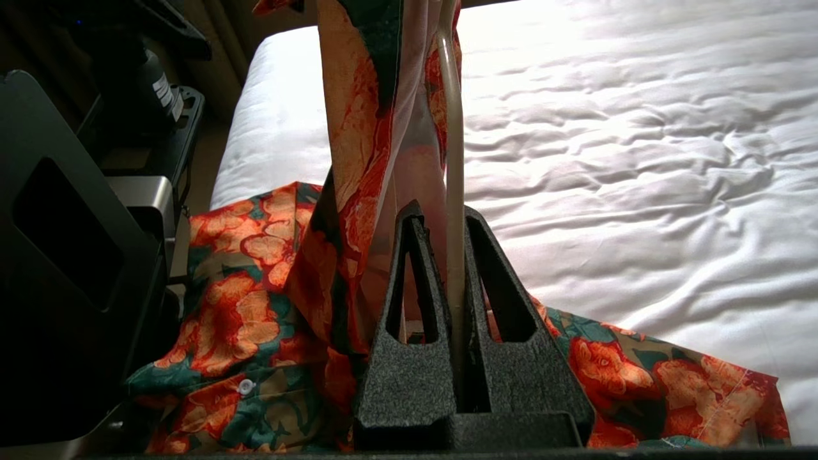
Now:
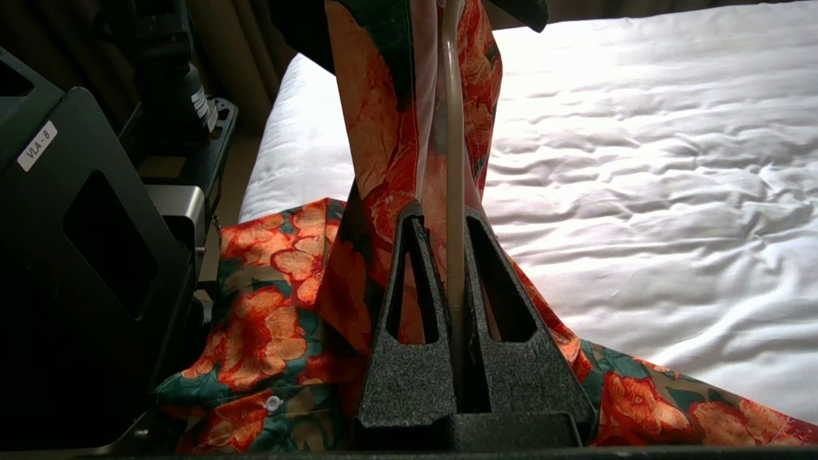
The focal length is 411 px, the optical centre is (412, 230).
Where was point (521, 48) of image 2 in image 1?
[490, 25]
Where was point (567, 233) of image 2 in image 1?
[537, 206]
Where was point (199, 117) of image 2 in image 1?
[163, 106]
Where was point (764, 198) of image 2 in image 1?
[728, 164]
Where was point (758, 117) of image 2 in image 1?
[721, 86]
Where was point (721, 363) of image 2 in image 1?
[685, 324]
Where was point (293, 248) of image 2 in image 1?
[263, 233]
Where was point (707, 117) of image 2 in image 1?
[673, 87]
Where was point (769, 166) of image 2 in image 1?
[733, 133]
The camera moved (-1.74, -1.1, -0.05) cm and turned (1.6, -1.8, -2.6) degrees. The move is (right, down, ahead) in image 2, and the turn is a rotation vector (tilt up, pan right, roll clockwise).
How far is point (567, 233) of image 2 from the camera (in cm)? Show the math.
In image 1: (537, 206)
Lens distortion: small
Without the rotation = (537, 206) rotated by (-1.6, 1.8, 2.6) degrees = (552, 223)
Shift in x = 552 − 567 = -15 px
Pixels from centre = 552 − 412 = 140 px
Depth = (focal length × move right − pixels from centre × move ahead) / shift = (411 × (-1.74) − 140 × (-0.05)) / (-15) = (-715.14 − (-7)) / (-15) = -708.14 / (-15) = 47.2 cm
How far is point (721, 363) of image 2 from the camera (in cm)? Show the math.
In image 1: (685, 324)
Lens distortion: small
Without the rotation = (685, 324) rotated by (-1.6, 1.8, 2.6) degrees = (701, 351)
Shift in x = 701 − 721 = -20 px
Pixels from centre = 701 − 412 = 289 px
Depth = (focal length × move right − pixels from centre × move ahead) / shift = (411 × (-1.74) − 289 × (-0.05)) / (-20) = (-715.14 − (-14.45)) / (-20) = -700.69 / (-20) = 35.0 cm
